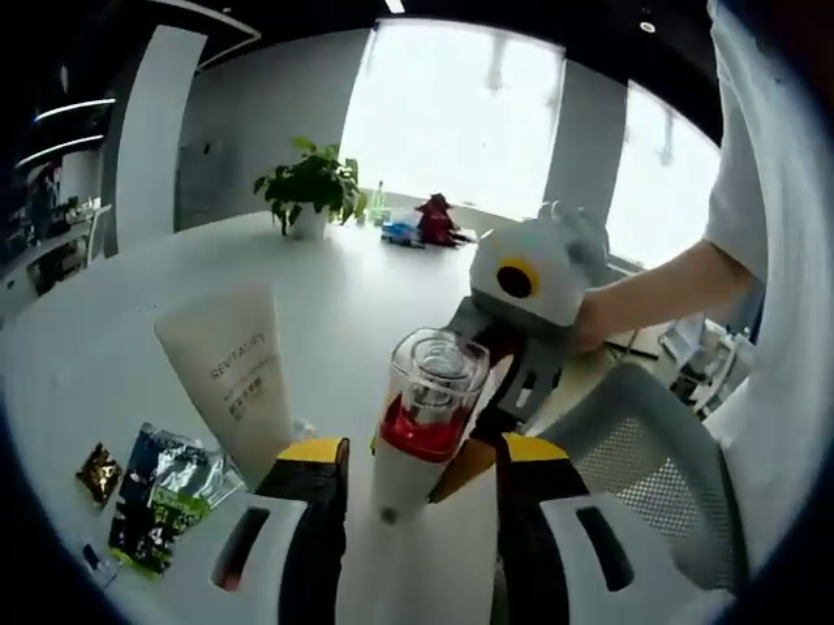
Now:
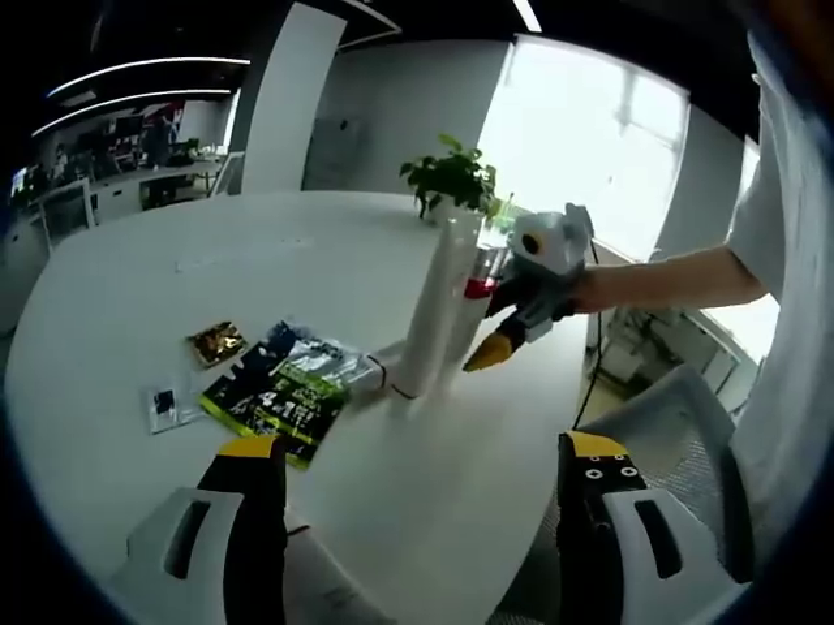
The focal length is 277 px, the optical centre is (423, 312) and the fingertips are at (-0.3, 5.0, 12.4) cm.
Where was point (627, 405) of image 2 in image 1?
[573, 413]
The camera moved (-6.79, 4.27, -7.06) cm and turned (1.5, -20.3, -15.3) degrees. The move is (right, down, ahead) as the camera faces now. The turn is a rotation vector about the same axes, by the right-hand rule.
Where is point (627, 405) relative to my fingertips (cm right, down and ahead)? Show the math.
In image 1: (573, 413)
Lens distortion: large, but it mostly cancels out here
Without the rotation = (573, 413) rotated by (-1.5, 20.3, 15.3) degrees = (691, 517)
Disparity in y = 517 - 405 = 112 px
Pixels from centre = 517 - 312 = 205 px
Depth = (focal length × move down - pixels from centre × move ahead) / disparity = (277 × 4.27 - 205 × (-7.06)) / 112 = (1182.79 - (-1447.3)) / 112 = 2630.09 / 112 = 23.5 cm
Right of the camera ≈ 22.9 cm
Down from the camera ≈ 10.5 cm
Offset = (right, down, depth) - fingertips = (22.9, 10.5, 23.5) - (-0.3, 5.0, 12.4) = (23.2, 5.5, 11.1) cm
Would closing now pinch that exact spot? no
